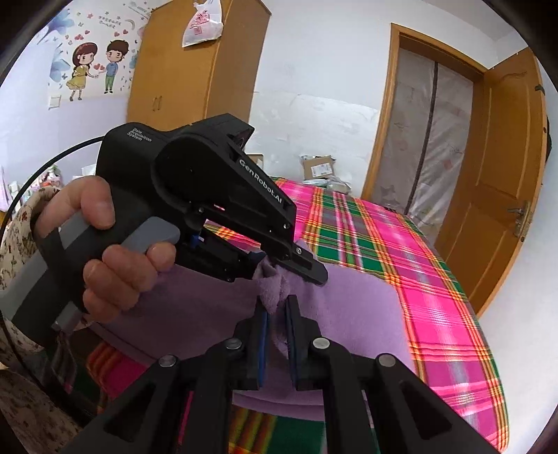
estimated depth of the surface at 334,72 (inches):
43.1
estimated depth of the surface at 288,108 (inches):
52.1
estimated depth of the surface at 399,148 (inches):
54.6
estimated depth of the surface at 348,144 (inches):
51.5
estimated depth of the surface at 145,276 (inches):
3.7
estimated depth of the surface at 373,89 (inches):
42.0
